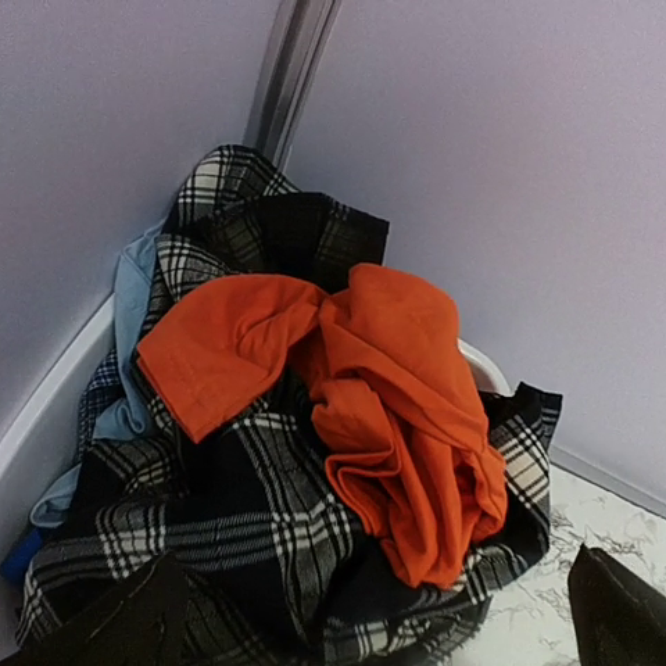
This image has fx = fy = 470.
Prompt: In 3D, how far are the fingertips from the cloth at (400, 422)? Report lengths in cm. Return JSON.
Response: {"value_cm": 12}

